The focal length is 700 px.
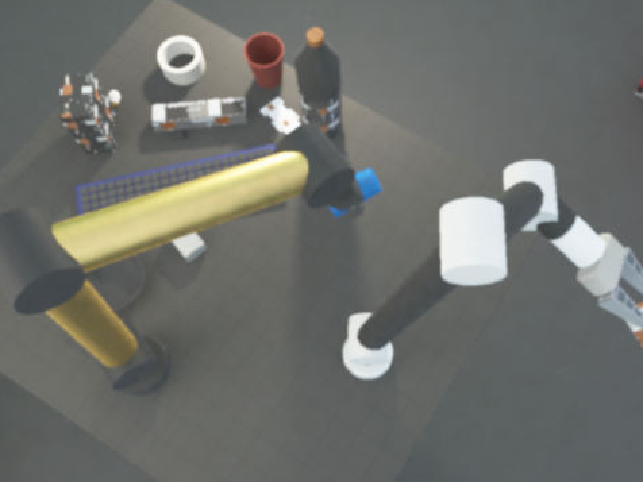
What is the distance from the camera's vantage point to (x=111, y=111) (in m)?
1.58

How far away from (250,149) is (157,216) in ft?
2.11

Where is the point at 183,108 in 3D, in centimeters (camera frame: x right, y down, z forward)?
(-30.2, -28.9, 156.9)

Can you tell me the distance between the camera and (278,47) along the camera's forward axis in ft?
5.14

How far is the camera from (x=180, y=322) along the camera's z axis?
1.43m

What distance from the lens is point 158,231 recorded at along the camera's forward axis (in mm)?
936

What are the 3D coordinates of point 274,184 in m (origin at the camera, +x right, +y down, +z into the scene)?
(-0.067, -0.082, 1.026)

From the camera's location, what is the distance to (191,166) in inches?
60.59

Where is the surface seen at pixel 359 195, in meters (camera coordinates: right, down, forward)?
(0.067, -0.079, 1.222)

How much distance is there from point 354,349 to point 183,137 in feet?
2.14

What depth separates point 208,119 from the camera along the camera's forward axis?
1.56 m

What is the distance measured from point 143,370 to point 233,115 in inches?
23.39

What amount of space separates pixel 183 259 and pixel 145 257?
7.9cm

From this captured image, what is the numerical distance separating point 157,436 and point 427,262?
2.432 feet

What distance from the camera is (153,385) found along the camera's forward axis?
1.35 meters

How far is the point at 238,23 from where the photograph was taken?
249.1 centimetres

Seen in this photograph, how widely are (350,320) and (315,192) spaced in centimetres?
30.3

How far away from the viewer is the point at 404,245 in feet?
4.82
